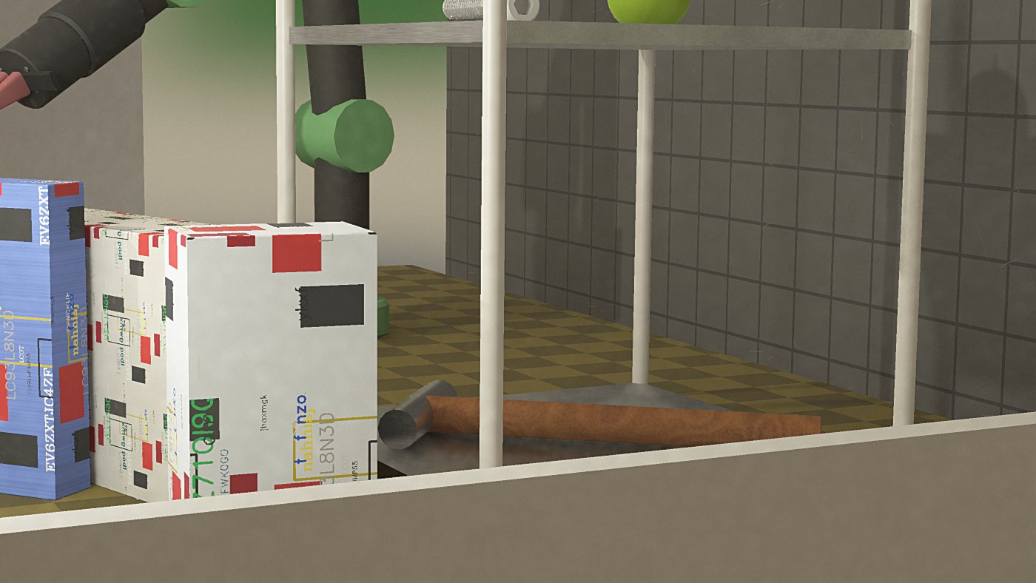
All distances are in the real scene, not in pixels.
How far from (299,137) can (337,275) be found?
754 millimetres

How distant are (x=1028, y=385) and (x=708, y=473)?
0.703 m

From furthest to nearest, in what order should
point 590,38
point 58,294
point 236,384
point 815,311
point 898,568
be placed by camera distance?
point 815,311
point 58,294
point 590,38
point 236,384
point 898,568

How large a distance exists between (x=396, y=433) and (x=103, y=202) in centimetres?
549.9

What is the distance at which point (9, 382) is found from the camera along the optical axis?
103.9 centimetres

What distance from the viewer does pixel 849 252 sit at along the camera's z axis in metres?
1.498

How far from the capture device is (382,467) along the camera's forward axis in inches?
43.09

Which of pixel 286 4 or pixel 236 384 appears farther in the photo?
pixel 286 4

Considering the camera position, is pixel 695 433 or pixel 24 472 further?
pixel 695 433

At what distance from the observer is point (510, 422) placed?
1.158 meters

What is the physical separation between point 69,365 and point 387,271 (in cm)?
114.6

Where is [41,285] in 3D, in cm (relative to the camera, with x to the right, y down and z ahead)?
(-28.3, -0.3, 102.1)

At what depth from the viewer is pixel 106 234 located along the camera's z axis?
1041 millimetres

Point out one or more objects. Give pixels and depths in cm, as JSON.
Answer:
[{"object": "hammer", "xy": [584, 422], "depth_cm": 114.8}]

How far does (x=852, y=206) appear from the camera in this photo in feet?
4.892

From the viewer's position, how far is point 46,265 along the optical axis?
101.8cm

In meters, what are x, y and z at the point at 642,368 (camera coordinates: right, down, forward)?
(0.100, 0.062, 1.372)

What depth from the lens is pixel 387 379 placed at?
1.442m
